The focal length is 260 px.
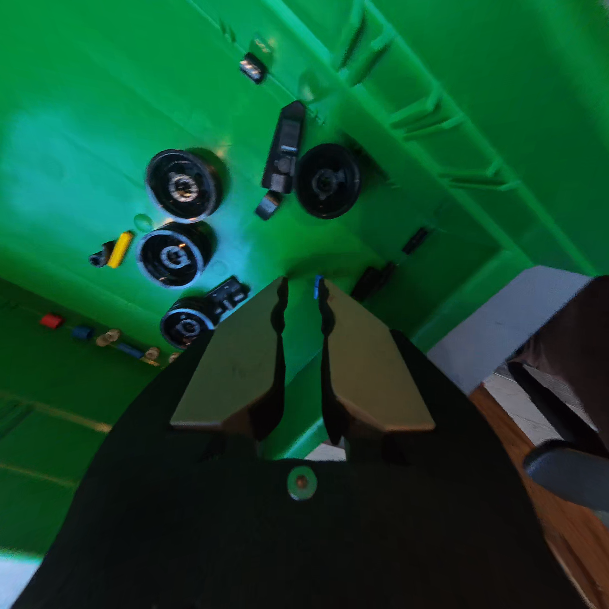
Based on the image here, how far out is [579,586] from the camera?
327 mm

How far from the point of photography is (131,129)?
11.7 centimetres

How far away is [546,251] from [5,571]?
0.350 metres

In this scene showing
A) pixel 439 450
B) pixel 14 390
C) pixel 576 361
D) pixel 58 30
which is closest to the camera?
pixel 439 450

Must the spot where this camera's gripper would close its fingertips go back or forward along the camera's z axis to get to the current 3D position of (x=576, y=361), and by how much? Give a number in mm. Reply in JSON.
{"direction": "forward", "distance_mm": 103}

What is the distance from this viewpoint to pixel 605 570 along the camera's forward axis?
0.369 meters

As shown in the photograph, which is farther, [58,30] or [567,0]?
[58,30]

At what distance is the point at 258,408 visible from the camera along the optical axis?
2.69 inches

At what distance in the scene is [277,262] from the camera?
15.0cm

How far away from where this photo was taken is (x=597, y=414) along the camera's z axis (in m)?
0.234

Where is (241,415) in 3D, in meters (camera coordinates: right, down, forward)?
(-0.016, 0.029, 0.066)

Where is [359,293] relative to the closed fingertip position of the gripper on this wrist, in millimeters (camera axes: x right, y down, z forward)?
(34, 8, 5)

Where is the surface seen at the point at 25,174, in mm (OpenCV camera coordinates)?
(-134, -62, 123)

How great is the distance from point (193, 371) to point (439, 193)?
11.0 centimetres

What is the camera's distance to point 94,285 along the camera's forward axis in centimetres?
15.1

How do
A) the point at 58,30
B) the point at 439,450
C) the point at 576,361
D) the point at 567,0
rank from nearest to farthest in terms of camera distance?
the point at 567,0 < the point at 439,450 < the point at 58,30 < the point at 576,361

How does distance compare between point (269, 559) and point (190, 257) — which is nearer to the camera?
point (269, 559)

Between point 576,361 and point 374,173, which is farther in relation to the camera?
point 576,361

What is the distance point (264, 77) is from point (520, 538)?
0.537 feet

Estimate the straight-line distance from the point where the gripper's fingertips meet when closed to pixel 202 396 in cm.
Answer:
9.5

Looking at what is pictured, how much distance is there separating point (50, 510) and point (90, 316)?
99 millimetres

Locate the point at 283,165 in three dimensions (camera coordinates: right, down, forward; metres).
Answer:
(-0.010, -0.067, 0.123)

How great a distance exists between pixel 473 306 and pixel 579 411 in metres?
0.628

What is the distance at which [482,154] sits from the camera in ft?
0.211

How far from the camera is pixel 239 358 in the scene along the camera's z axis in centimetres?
8.2

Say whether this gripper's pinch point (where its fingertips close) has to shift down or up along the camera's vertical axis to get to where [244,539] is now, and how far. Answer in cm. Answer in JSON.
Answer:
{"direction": "down", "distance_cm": 5.4}

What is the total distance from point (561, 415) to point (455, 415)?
566mm
